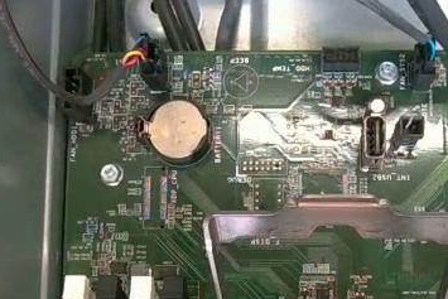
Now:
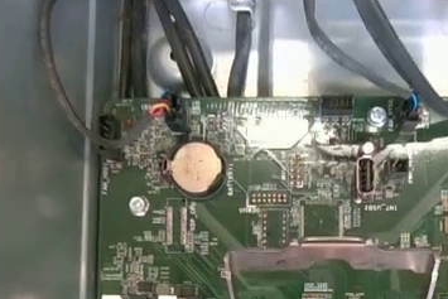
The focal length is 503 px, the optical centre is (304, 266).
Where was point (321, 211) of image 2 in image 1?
[322, 180]
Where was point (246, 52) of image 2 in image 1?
[237, 3]
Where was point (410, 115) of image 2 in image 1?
[426, 67]
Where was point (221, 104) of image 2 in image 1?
[207, 58]
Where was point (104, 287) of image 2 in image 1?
[70, 267]
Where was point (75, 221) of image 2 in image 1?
[35, 190]
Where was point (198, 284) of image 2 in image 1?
[180, 265]
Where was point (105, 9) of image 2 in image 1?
out of view
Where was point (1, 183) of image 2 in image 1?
out of view
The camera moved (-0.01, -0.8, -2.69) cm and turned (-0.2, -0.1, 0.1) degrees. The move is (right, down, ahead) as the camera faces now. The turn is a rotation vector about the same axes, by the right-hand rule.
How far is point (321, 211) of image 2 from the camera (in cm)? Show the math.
In image 1: (322, 180)
Lens distortion: small
Without the rotation = (322, 180) rotated by (0.2, 0.1, -0.1) degrees = (323, 178)
Disparity in y = 178 - 211 = -33 px
Pixels from centre = 178 - 266 = -88 px
Depth = (focal length * move down - pixels from centre * move ahead) / disparity = (503 * (-0.8) - (-88) * (-2.69)) / (-33) = (-402.4 - 236.72) / (-33) = -639.12 / (-33) = 19.4 cm
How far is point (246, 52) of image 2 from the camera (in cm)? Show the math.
In image 1: (237, 3)
Lens distortion: small
Without the rotation = (237, 3) rotated by (0.2, 0.1, -0.1) degrees = (237, 1)
Disparity in y = 1 - 52 = -51 px
Pixels from centre = 1 - 266 = -265 px
Depth = (focal length * move down - pixels from centre * move ahead) / disparity = (503 * (-0.8) - (-265) * (-2.69)) / (-51) = (-402.4 - 712.85) / (-51) = -1115.25 / (-51) = 21.9 cm
